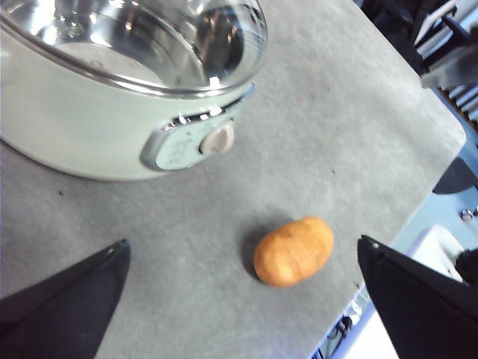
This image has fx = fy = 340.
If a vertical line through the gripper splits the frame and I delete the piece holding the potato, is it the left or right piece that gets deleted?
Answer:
Right
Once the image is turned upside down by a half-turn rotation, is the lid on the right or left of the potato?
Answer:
Right
